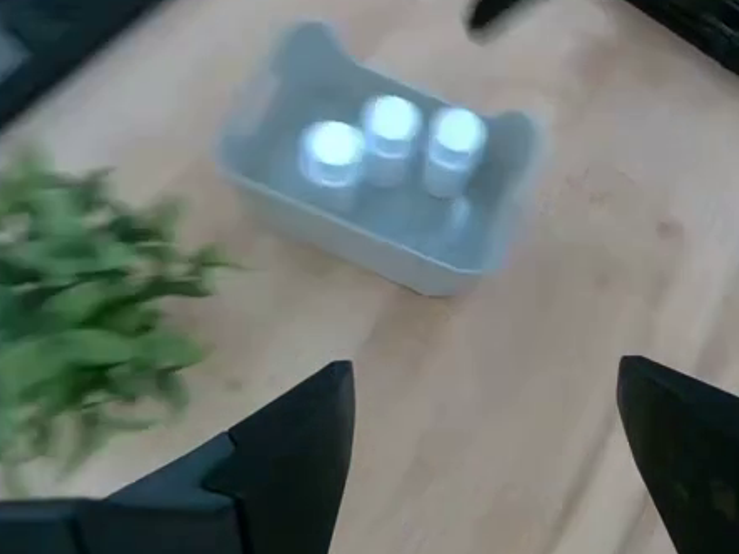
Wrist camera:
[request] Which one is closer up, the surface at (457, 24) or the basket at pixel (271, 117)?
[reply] The basket at pixel (271, 117).
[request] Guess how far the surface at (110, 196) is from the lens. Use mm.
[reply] 414 mm.
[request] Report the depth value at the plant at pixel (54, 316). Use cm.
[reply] 23.1 cm.
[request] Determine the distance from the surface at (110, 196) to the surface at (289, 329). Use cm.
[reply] 16.3 cm.
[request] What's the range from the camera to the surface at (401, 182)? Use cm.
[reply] 43.1 cm.
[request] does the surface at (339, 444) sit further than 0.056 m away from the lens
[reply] Yes.
